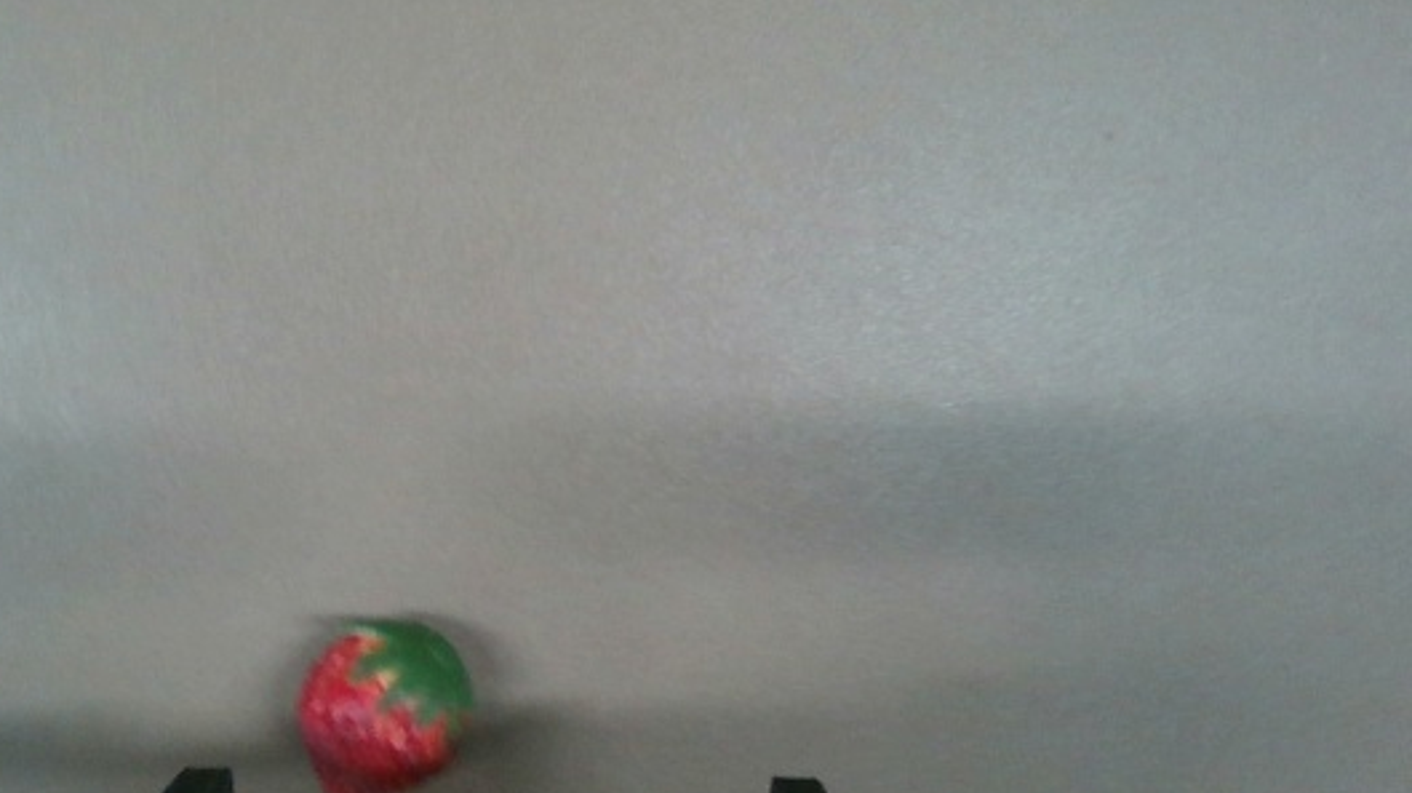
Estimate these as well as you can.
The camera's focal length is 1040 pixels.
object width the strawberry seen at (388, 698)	0.032 m
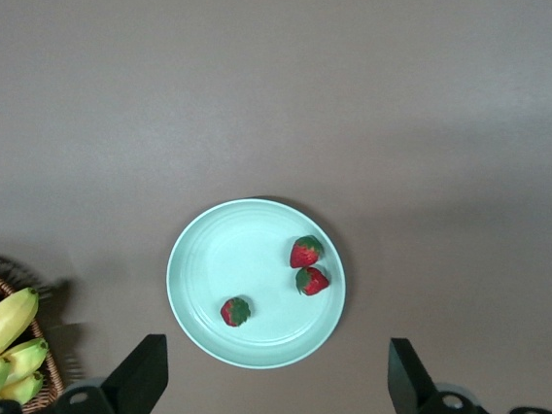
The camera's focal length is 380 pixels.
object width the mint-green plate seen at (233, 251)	0.196 m
